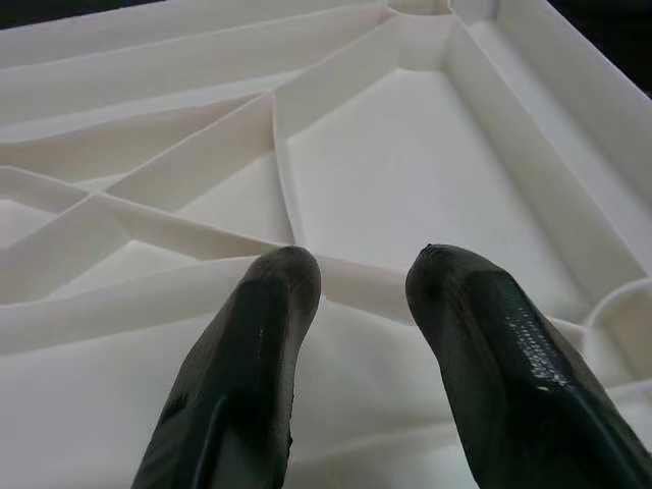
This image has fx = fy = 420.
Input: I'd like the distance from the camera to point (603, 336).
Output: I'd estimate 12.1 centimetres.
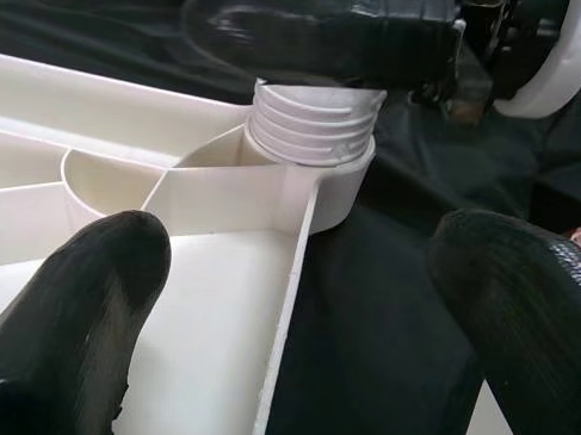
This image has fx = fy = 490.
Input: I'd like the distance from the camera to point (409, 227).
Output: I'd estimate 25.3 centimetres.
